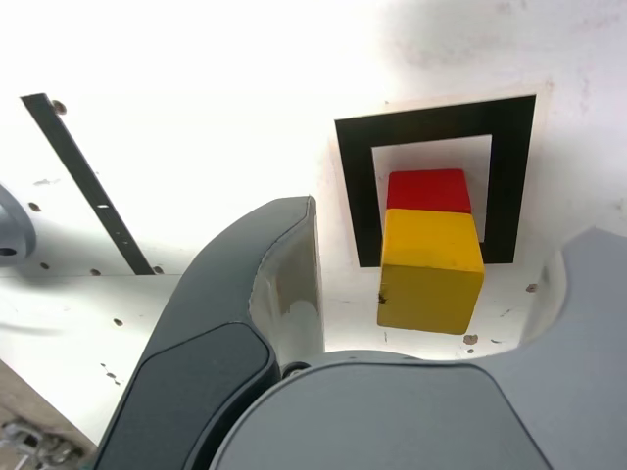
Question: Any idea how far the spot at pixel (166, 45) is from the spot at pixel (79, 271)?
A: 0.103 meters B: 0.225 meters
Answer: B

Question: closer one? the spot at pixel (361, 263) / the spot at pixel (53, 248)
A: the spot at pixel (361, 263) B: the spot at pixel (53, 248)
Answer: A

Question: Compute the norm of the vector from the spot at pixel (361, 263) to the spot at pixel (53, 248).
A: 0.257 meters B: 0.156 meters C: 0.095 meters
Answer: A

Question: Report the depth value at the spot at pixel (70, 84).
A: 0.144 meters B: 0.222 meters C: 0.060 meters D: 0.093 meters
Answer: B

